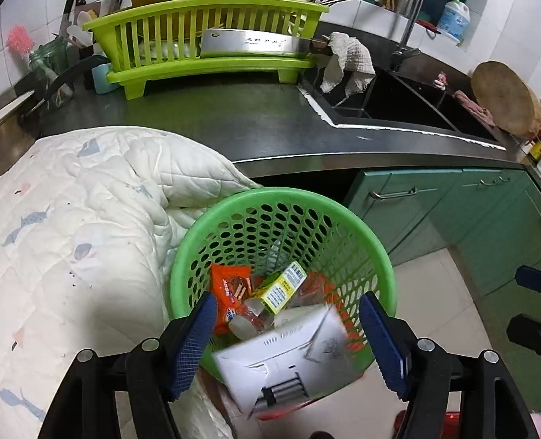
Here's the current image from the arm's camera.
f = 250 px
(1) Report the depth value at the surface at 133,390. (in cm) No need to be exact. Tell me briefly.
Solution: Looks like 5 cm.
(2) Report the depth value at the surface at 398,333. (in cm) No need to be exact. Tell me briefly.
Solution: Looks like 8 cm.
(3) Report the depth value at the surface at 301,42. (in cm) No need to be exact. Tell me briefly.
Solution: Looks like 34 cm.
